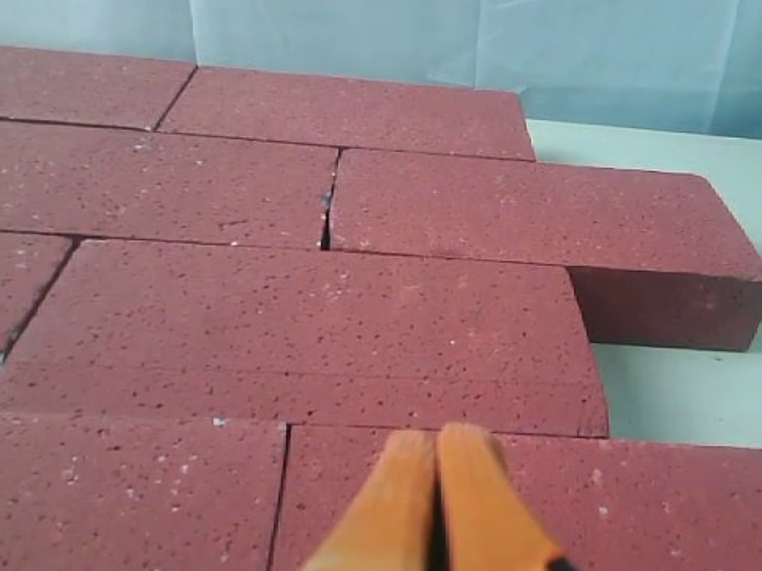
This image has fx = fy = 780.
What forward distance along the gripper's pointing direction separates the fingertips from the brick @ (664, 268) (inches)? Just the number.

11.0

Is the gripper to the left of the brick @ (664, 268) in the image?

yes

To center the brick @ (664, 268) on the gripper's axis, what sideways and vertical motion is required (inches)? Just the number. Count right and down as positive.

[4.7, 2.6]

